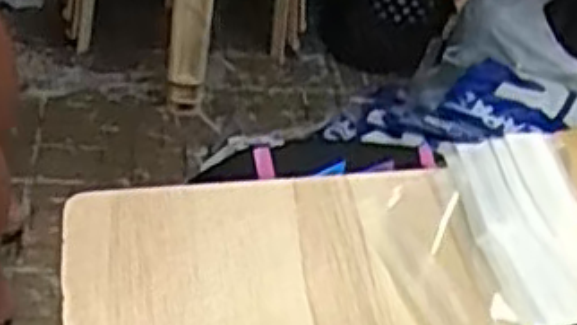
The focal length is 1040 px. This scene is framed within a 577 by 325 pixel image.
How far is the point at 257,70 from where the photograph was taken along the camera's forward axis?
1.889 m

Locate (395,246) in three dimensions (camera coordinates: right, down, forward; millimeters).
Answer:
(58, 46, 580)

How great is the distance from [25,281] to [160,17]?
667mm

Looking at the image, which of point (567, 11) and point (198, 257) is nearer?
point (198, 257)

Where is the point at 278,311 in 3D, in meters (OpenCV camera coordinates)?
(-0.005, 0.076, 0.540)

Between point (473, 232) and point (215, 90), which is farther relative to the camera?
point (215, 90)

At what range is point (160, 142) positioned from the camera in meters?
1.787

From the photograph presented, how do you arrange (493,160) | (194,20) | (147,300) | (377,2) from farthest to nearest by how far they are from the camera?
(377,2) → (194,20) → (493,160) → (147,300)

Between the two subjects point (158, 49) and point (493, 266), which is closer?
point (493, 266)

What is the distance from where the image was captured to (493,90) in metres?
1.753

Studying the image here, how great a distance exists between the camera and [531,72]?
174.2 cm

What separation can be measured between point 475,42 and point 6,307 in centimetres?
95.8

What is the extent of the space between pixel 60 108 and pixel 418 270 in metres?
1.290

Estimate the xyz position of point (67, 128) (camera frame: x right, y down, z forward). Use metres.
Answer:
(-0.373, -0.057, 1.726)

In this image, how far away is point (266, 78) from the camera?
73.66 inches

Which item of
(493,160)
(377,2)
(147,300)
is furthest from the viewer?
(377,2)

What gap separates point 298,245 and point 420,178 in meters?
0.089

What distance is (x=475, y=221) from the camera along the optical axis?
583mm

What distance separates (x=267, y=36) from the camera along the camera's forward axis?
198.5 cm

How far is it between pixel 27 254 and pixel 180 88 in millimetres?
439

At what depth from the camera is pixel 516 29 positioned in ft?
6.030

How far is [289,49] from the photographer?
191.9cm

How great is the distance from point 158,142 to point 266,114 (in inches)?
8.22
